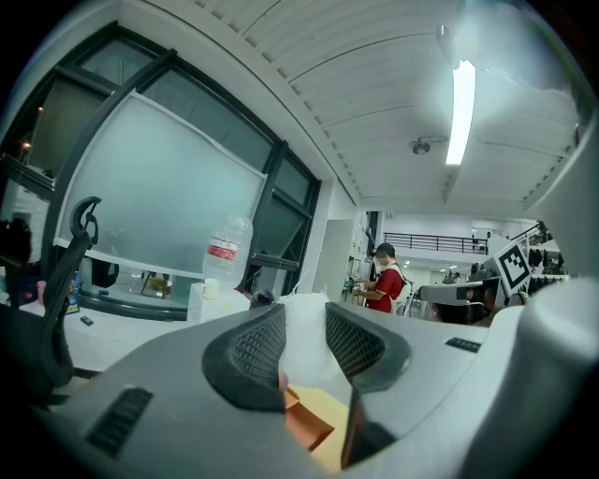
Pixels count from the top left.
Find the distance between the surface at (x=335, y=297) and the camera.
It's roughly 164.3 cm from the lens.
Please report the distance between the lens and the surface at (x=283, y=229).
Somewhere near 195.6 cm.
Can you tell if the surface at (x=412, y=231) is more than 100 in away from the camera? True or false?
true
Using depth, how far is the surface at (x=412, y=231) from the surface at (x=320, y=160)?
Estimated: 804.2 cm.
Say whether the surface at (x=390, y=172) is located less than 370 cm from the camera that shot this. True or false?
true
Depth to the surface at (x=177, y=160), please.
It's roughly 82.5 cm from the lens.
